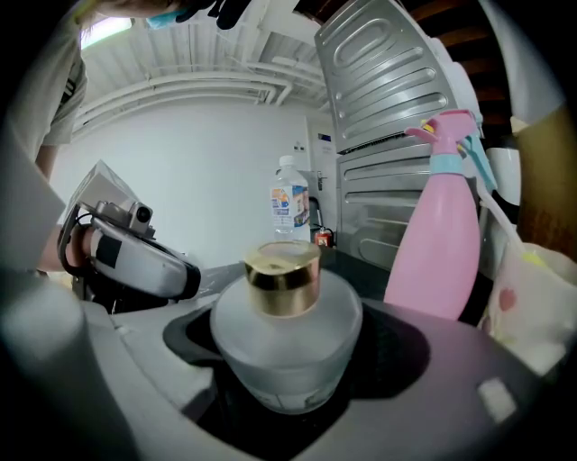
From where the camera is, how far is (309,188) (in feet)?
6.460

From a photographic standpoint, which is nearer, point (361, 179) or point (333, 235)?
point (361, 179)

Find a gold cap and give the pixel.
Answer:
(283, 264)

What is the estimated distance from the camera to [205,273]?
22.8 cm

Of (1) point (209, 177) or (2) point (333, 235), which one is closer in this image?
(2) point (333, 235)

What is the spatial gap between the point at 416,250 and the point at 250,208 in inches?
72.45

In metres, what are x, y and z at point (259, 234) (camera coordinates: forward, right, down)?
(1.907, -0.436, 0.081)

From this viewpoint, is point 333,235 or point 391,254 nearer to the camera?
point 391,254

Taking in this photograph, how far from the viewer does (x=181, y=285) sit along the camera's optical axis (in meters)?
0.066

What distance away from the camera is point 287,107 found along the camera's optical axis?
178.5 cm

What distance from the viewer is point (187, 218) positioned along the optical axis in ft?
4.763

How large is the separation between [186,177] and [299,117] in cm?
197.1

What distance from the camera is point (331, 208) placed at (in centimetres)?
241.9

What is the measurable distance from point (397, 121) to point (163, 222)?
216.6cm

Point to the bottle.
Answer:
[287,338]

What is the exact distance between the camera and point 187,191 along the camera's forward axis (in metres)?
1.410

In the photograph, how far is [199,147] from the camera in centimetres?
137.8

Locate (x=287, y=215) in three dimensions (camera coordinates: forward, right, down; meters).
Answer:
(0.242, -0.005, -0.024)

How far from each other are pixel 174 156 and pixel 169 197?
52.1cm
